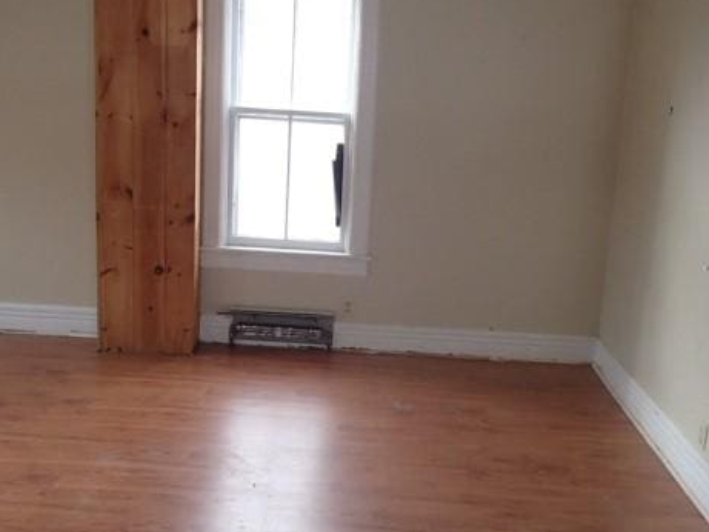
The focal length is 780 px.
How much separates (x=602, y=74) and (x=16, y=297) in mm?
3446

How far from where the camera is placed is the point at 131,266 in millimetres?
4202

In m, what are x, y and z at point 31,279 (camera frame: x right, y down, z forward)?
(-1.82, 0.07, 4.42)

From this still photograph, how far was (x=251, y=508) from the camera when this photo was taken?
8.66 feet

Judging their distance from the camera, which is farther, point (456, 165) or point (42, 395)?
point (456, 165)

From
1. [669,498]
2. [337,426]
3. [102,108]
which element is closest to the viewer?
[669,498]

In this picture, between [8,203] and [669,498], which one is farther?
[8,203]

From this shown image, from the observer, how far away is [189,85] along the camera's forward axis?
402 centimetres

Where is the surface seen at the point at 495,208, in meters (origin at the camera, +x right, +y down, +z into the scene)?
(0.77, -0.31, 4.26)

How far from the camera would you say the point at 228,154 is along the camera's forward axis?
14.0 ft

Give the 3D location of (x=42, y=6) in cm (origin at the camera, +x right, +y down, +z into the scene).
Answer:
(-164, -136, 413)

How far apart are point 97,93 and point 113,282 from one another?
3.26 ft

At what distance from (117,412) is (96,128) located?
158cm

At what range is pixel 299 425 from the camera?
132 inches

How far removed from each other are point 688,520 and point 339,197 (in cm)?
239

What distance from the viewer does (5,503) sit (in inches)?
102

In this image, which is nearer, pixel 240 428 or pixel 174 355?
pixel 240 428

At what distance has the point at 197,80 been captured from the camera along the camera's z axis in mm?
4036

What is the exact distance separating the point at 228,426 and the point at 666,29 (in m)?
2.61

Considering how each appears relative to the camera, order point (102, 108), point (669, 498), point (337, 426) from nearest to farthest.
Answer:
point (669, 498)
point (337, 426)
point (102, 108)

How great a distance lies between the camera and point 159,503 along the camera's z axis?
2646 mm

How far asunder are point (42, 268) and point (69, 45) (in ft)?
4.03

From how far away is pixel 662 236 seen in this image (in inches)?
135
